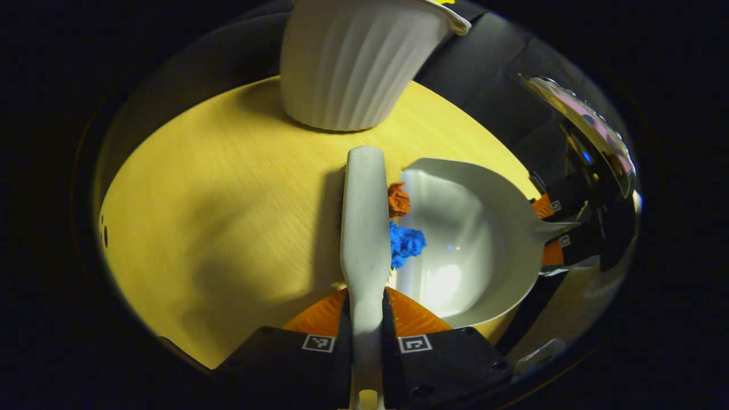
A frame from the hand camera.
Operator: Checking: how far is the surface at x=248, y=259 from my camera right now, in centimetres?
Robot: Roughly 14.7 cm
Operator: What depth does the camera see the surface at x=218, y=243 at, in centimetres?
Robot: Roughly 14.2 cm
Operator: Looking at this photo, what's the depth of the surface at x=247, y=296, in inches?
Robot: Roughly 5.2 in
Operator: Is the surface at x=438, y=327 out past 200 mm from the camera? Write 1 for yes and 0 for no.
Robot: 0
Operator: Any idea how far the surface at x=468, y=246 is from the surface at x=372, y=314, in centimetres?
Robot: Roughly 13.5 cm
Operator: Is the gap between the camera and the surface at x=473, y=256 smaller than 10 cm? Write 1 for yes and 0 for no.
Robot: 0
